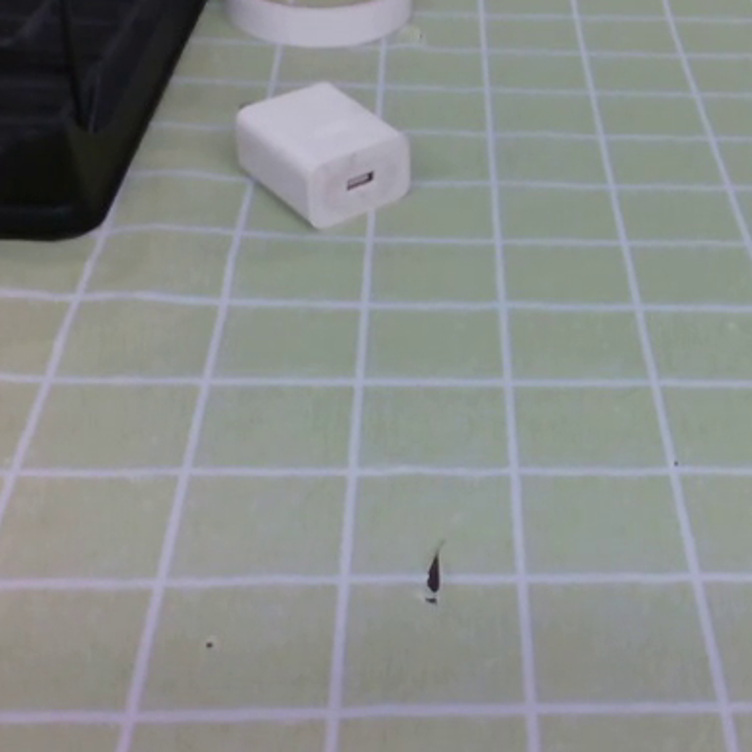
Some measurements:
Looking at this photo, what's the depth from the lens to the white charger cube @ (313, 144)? 44.1 centimetres
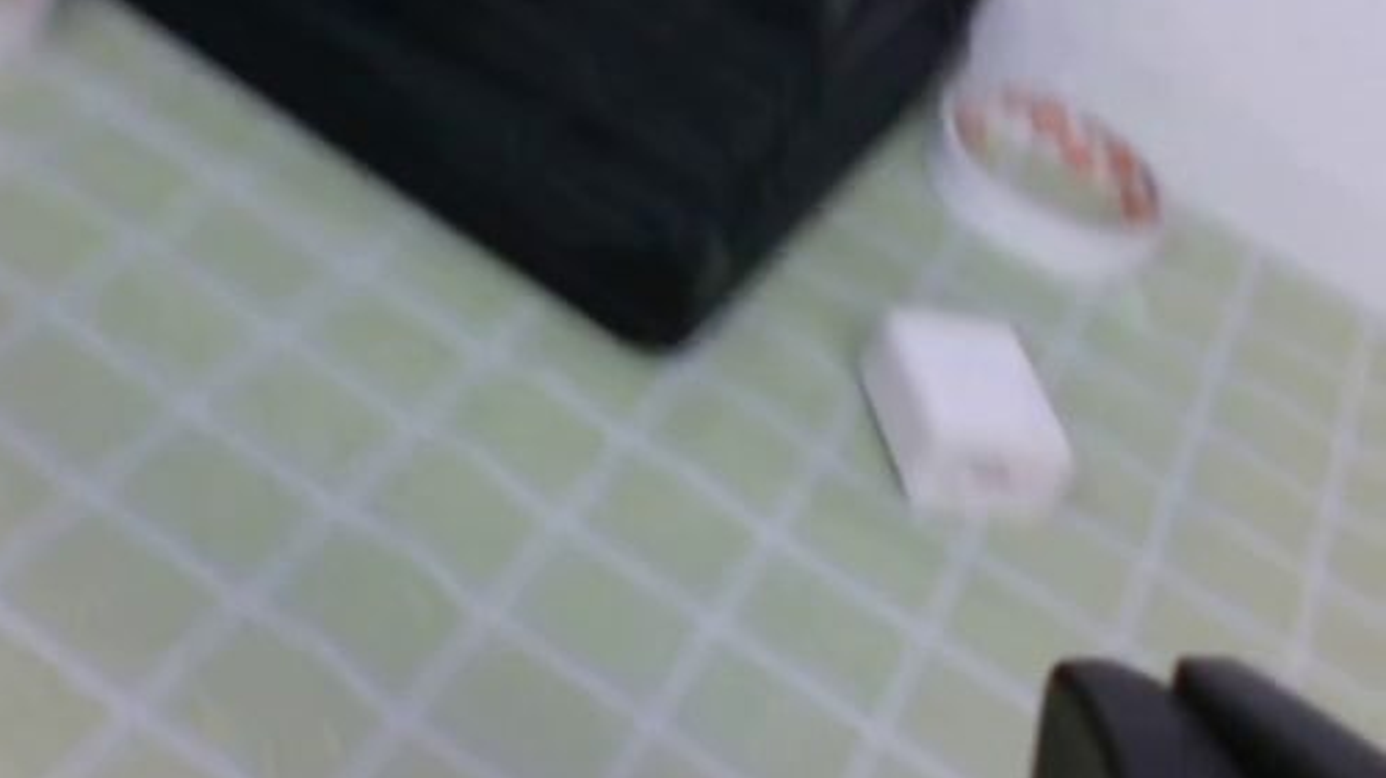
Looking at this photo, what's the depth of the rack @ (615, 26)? 59.2 centimetres
